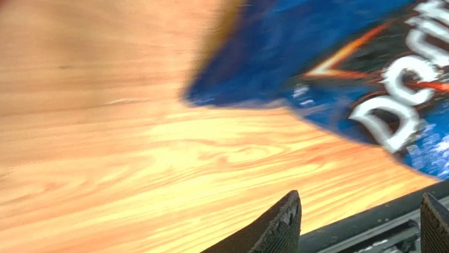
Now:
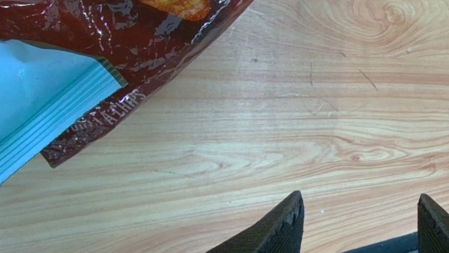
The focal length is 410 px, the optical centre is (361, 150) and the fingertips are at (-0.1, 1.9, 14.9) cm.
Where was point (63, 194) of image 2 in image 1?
out of view
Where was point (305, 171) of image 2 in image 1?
[162, 181]
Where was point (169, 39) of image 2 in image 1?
out of view
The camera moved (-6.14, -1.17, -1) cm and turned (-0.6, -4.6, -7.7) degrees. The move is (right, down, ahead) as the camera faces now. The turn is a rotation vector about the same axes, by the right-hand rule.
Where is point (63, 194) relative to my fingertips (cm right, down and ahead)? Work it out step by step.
In image 1: out of view, so can't triangulate
Estimated depth ≈ 18.2 cm
Right of the camera ≈ -13.4 cm
Down from the camera ≈ 2.0 cm
Offset = (right, down, depth) - fingertips = (-13.4, 2.0, 18.2) - (-0.1, 1.9, 14.9) = (-13.3, 0.1, 3.3) cm
Between the fingers? no
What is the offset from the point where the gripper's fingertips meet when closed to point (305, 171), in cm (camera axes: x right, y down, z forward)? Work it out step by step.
In image 1: (162, 181)
Lens distortion: small
Without the rotation = (162, 181) rotated by (0.6, 4.6, 7.7) degrees = (199, 152)
Disparity in x = 199 - 305 = -106 px
Pixels from centre = 199 - 361 = -162 px
Depth = (focal length * move right - pixels from centre * move ahead) / disparity = (410 * (-6.14) - (-162) * (-1)) / (-106) = (-2517.4 - 162) / (-106) = -2679.4 / (-106) = 25.3 cm
Right of the camera = (x - centre x) * depth / focal length = (305 - 361) * 25.3 / 410 = -3.5 cm
Down from the camera = (y - centre y) * depth / focal length = (171 - 150) * 25.3 / 410 = 1.3 cm
Offset = (right, down, depth) - fingertips = (-3.5, 1.3, 25.3) - (-0.1, 1.9, 14.9) = (-3.4, -0.6, 10.4) cm
Between the fingers? no
